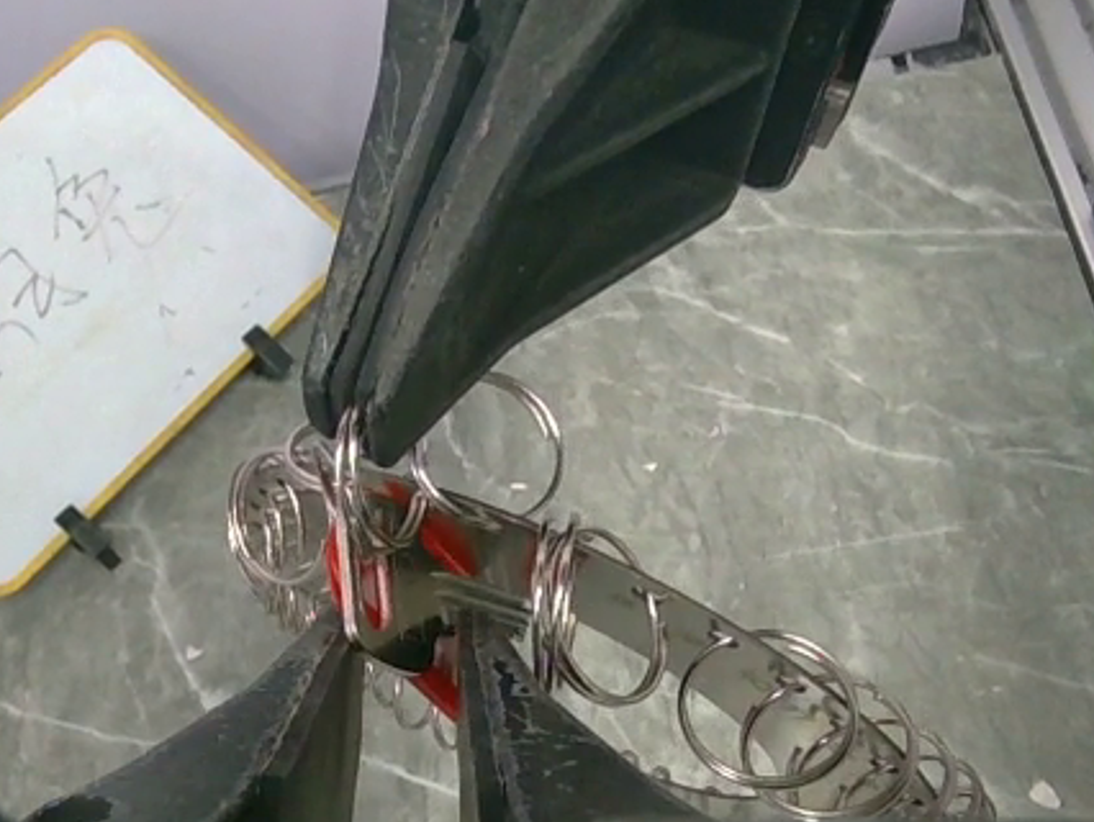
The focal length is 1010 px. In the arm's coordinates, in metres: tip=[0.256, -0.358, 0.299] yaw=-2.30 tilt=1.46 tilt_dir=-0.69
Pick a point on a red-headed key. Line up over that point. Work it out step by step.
Red-headed key: at (378, 576)
Where the gripper would land: (460, 642)
Gap right in the picture ≈ -0.006 m
Gap up in the picture ≈ 0.002 m
Picture right, in the arm's axes = (cos(yaw), sin(yaw)) = (cos(-2.30), sin(-2.30)) = (-0.666, -0.746)
Picture up, in the arm's axes = (-sin(yaw), cos(yaw)) = (0.746, -0.666)
Move = gap right × picture right + gap up × picture up = -0.006 × (-0.666, -0.746) + 0.002 × (0.746, -0.666) = (0.005, 0.003) m
Goal = tip + move = (0.256, -0.358) + (0.005, 0.003) = (0.261, -0.355) m
Length of the move = √(0.005² + 0.003²) = 0.006 m
Lined up before the move (within 0.02 m)? 0.006 < 0.02, so yes
